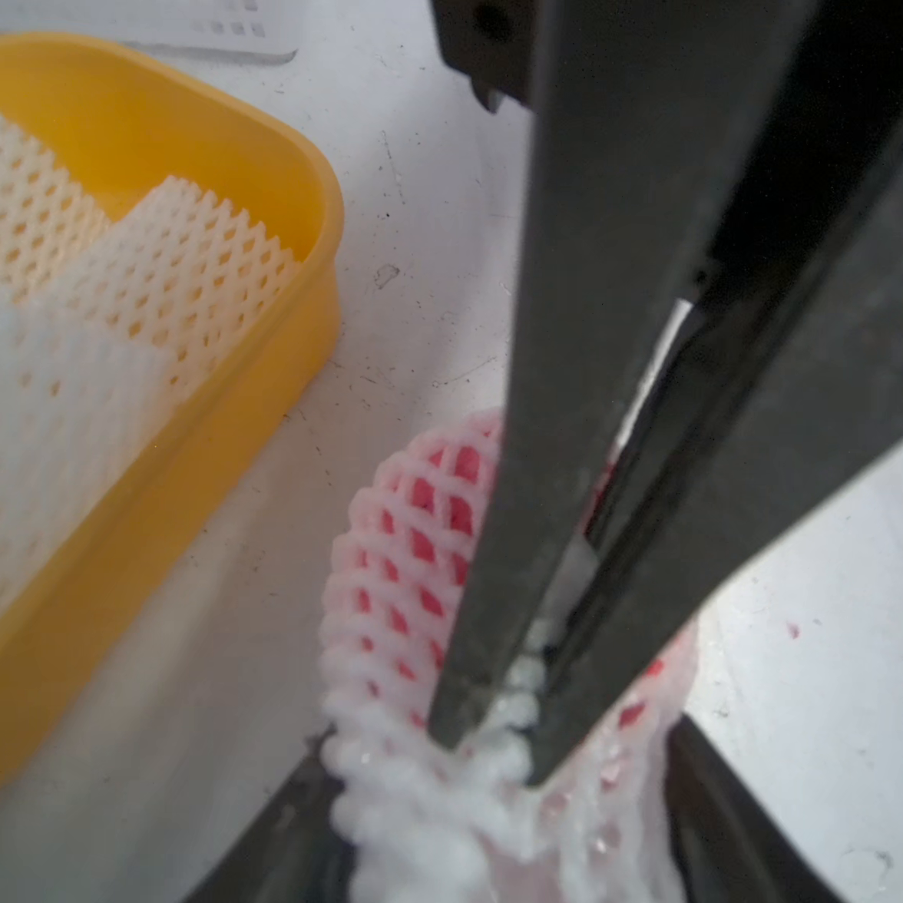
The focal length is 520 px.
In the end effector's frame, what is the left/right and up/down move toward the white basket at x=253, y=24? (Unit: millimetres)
145 to the left, 154 up
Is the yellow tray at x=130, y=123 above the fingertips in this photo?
yes
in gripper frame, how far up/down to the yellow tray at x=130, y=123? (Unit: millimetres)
104 up
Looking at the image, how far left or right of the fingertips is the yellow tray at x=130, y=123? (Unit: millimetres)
159 to the left
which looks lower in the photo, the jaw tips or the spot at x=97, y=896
the spot at x=97, y=896
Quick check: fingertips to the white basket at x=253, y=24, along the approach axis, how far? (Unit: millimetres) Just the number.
285
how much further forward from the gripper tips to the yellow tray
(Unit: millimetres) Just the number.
182
